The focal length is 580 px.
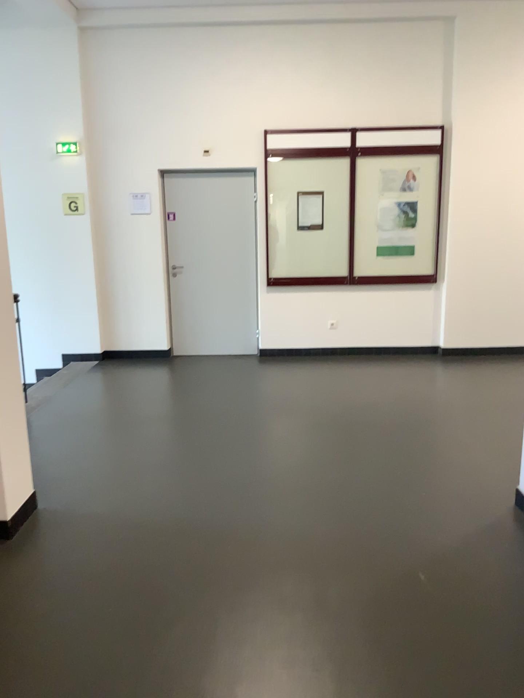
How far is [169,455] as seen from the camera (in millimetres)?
3709

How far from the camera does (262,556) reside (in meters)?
2.57

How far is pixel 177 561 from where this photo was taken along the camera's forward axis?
2.54 meters

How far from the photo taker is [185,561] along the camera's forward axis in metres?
2.54

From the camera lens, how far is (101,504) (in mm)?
3061

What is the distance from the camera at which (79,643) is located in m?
2.06

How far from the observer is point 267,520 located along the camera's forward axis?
2.88 meters

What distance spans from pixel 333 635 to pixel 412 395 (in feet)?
10.0

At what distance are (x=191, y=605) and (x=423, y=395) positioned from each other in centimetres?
315

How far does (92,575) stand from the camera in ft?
8.05

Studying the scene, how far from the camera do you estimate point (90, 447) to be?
384 cm

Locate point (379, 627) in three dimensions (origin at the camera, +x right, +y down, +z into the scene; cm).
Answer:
(42, 102, 211)

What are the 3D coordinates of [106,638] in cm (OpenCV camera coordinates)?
(-56, 104, 208)

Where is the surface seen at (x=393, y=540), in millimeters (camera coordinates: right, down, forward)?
(600, 892, 2695)

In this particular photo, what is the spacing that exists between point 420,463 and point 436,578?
1.20 metres

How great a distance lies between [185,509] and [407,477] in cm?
128
